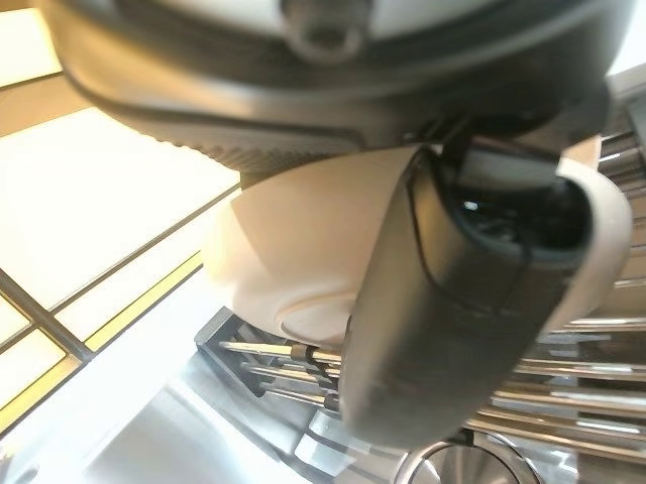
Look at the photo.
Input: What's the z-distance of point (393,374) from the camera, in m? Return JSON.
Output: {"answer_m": 0.082}
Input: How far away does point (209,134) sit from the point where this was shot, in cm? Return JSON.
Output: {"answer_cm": 6.7}
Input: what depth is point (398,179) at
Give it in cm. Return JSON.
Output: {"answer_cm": 6.3}
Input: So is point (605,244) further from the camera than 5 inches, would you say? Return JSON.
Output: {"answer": false}
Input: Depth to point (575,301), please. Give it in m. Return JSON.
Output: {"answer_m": 0.080}
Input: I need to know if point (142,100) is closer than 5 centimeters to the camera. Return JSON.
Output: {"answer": false}
